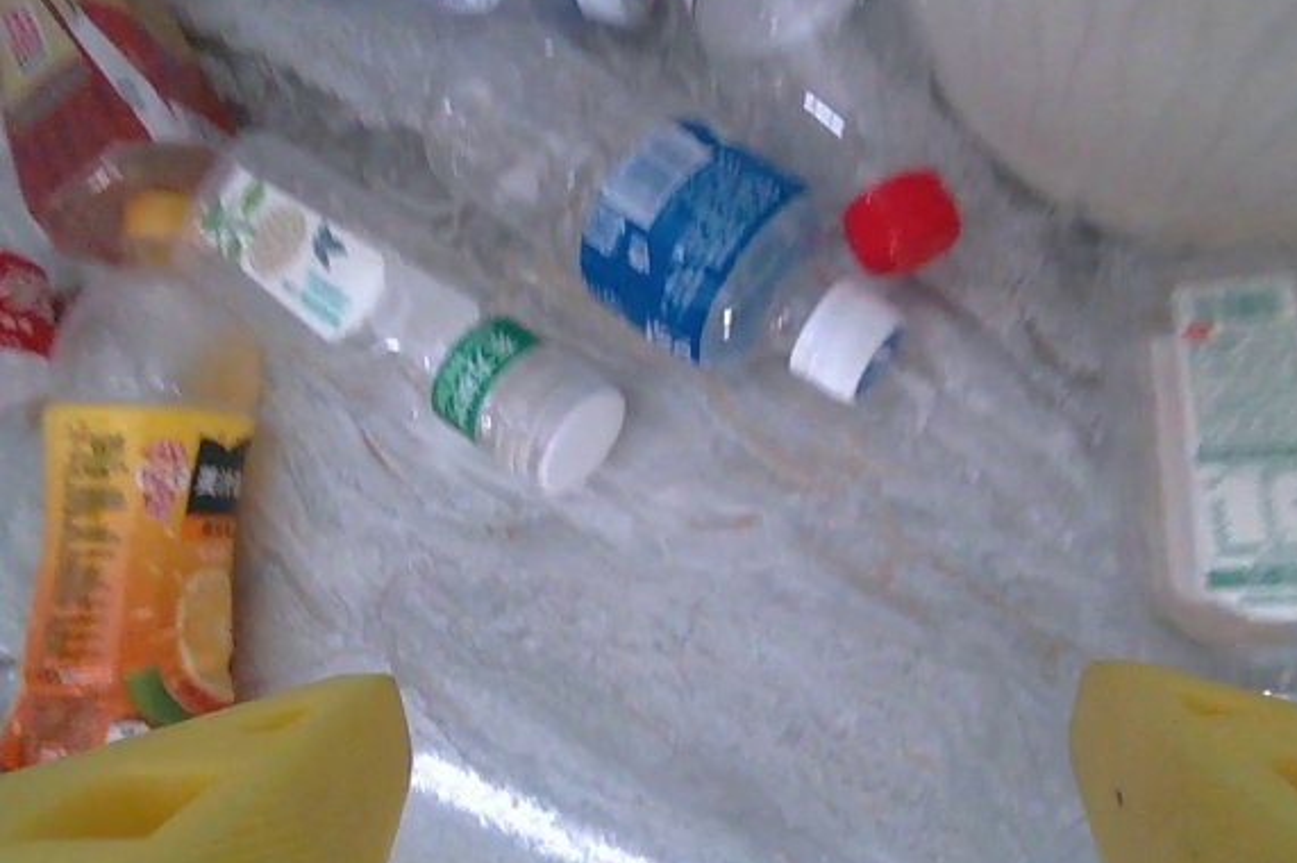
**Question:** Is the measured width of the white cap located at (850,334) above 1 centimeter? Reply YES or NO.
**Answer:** YES

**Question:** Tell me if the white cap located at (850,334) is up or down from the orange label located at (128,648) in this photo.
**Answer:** Up

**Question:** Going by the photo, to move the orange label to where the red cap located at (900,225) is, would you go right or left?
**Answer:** Right

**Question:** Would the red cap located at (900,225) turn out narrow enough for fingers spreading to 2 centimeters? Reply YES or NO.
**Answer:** NO

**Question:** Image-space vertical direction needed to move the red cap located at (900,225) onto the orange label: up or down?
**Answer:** Down

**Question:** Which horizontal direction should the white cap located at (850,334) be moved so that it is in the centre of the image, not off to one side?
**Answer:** Left

